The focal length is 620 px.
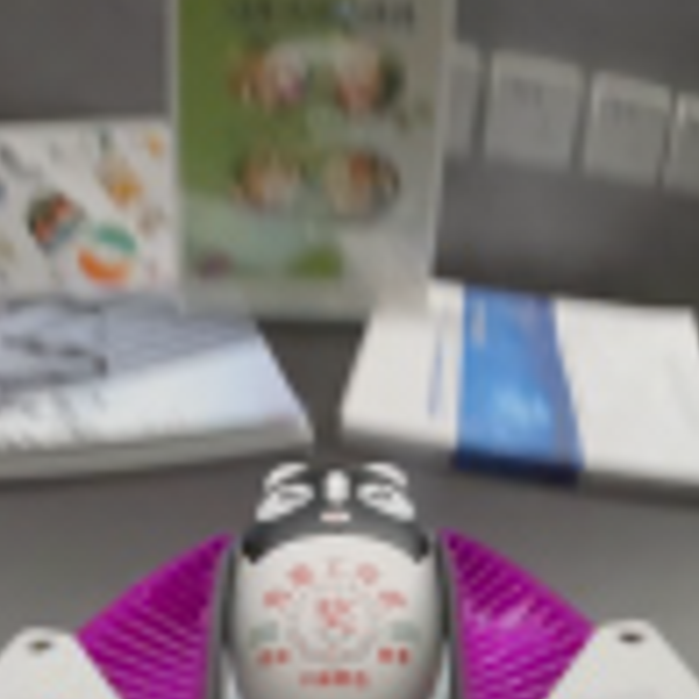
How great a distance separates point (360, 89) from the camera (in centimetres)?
43.7

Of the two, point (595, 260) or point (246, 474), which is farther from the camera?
point (595, 260)

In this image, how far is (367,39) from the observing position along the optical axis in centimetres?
41.7

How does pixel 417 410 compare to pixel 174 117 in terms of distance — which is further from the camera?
pixel 174 117

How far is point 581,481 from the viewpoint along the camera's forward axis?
0.38m

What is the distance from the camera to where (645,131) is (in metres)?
0.54

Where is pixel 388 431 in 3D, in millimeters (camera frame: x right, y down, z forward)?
(24, 51, 382)

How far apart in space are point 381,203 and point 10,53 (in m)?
0.37

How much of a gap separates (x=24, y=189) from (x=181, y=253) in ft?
0.53

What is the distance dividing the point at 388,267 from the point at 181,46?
241 millimetres

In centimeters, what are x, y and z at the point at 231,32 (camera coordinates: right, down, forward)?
(-8.5, -23.1, 41.0)

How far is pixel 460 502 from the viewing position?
35.8 cm

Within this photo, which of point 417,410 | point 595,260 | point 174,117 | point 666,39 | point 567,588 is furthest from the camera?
point 595,260

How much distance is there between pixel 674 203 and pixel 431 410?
0.39m

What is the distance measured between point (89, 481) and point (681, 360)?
1.528ft

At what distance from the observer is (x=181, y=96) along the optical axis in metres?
0.43

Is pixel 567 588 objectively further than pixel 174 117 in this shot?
No

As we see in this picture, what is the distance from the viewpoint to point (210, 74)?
16.77 inches

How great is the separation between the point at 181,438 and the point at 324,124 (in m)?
0.25

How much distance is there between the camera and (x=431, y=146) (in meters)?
0.46

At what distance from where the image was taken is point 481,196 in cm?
56.6

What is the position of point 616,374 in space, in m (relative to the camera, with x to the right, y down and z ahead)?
(0.210, 0.022, 0.459)

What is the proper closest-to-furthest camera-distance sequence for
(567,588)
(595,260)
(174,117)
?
(567,588) < (174,117) < (595,260)
